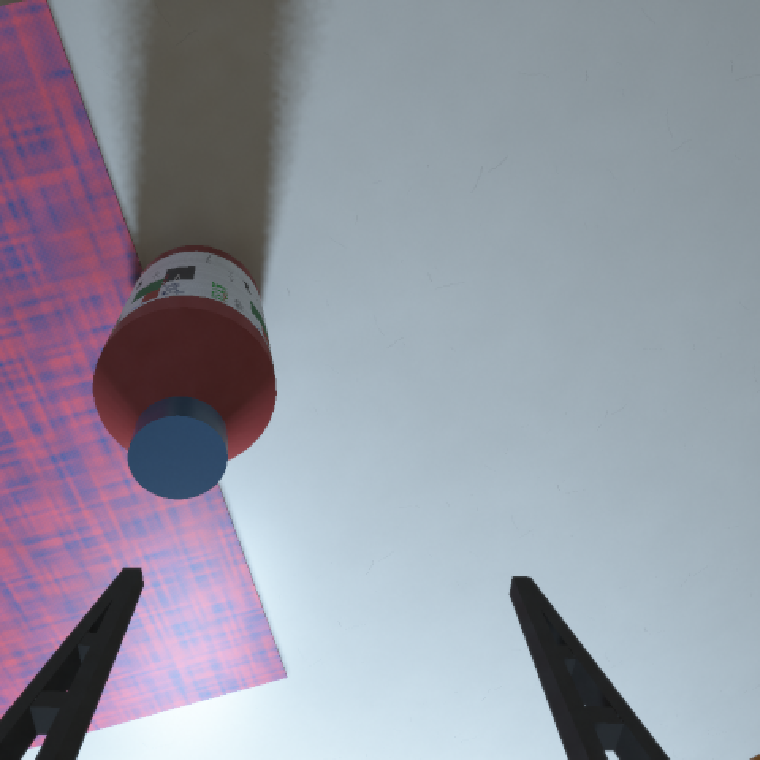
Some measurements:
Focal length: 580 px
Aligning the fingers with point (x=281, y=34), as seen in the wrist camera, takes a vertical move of 12 cm up.
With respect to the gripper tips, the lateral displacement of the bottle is 5 cm to the left.
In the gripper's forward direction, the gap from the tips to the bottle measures 9 cm.
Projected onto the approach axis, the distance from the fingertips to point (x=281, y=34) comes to 22 cm.
